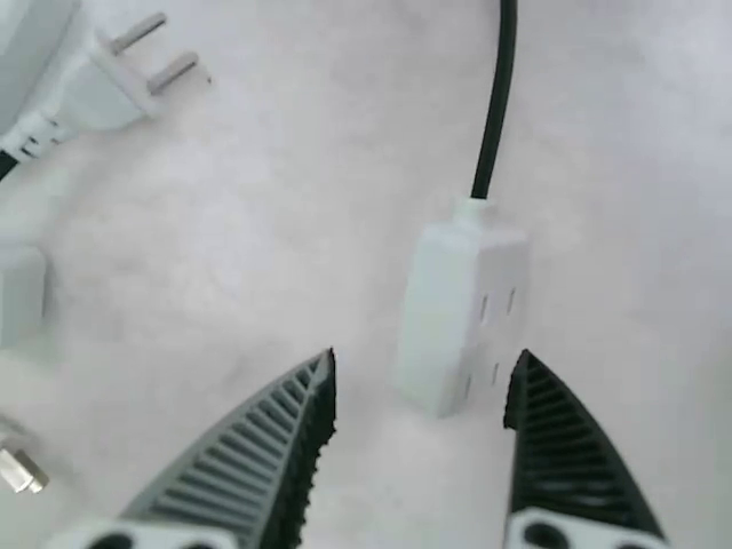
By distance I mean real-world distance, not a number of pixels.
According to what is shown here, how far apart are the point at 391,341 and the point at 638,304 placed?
0.074m

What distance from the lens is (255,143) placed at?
0.148 m

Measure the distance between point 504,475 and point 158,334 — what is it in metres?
0.125

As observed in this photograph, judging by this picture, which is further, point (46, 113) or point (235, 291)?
point (235, 291)

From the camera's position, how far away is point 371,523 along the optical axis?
0.610ft

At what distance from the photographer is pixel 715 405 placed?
0.530 feet

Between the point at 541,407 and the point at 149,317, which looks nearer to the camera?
the point at 541,407

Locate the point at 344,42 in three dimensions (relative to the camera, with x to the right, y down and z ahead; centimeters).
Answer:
(-0.6, -6.2, 13.8)

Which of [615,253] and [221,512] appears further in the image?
[615,253]

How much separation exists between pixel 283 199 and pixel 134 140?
0.046 meters

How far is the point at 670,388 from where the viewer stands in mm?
161

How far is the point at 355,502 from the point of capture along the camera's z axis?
0.184 m

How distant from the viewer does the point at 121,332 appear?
170mm

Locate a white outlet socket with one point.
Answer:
(463, 315)

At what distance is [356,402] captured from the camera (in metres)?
0.171

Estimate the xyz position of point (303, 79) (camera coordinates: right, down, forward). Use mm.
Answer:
(-17, -54, 142)

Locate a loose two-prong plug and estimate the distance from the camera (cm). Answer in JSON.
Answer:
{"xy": [103, 86], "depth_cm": 12.9}

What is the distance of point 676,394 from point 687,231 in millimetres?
52

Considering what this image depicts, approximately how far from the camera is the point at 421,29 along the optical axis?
13.6 cm
